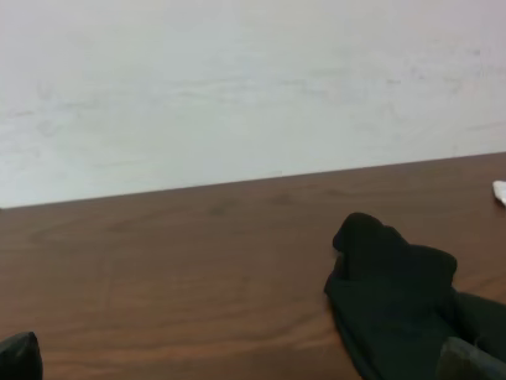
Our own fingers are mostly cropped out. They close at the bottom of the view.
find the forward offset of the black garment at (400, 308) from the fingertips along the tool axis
18.2 centimetres

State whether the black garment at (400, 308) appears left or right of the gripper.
right

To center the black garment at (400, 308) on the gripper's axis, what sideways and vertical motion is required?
right: 12.3 centimetres / down: 11.8 centimetres

